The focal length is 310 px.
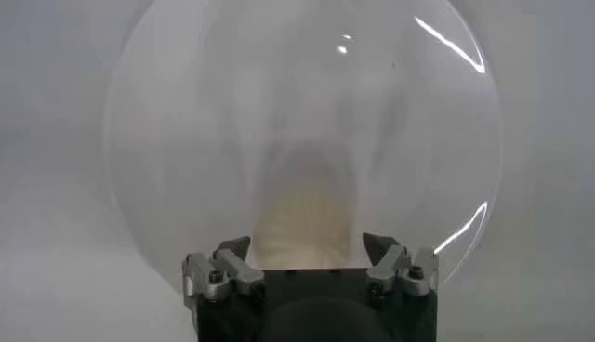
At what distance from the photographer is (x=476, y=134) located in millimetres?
265

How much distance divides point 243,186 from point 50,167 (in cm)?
16.0

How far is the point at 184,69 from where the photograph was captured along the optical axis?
0.247 m

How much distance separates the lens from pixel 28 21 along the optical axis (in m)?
0.252

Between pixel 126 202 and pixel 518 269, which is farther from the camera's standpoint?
pixel 518 269

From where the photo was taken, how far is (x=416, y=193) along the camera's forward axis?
0.270 m

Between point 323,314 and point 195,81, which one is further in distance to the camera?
point 195,81

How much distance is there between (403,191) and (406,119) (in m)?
0.064

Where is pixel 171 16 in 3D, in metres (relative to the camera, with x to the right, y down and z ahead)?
(-0.099, -0.124, 0.235)

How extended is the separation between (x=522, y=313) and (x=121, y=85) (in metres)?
0.396

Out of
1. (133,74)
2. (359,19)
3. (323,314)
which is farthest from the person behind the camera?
(359,19)

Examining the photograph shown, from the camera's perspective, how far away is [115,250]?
0.254m

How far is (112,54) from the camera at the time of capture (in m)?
0.257

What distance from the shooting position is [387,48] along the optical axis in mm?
265

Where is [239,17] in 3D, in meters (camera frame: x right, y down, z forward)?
(-0.050, -0.131, 0.250)

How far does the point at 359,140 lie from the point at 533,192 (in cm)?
17.2

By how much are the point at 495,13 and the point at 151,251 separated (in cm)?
36.8

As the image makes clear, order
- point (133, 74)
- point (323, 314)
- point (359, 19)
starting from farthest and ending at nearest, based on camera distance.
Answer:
point (359, 19) → point (133, 74) → point (323, 314)

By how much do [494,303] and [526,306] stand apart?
0.105ft

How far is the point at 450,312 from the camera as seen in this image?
27.3 centimetres

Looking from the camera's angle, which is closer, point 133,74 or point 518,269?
point 133,74

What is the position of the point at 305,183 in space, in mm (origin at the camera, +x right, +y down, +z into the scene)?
(5, 6, 264)

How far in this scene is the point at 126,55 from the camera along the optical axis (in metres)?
0.229
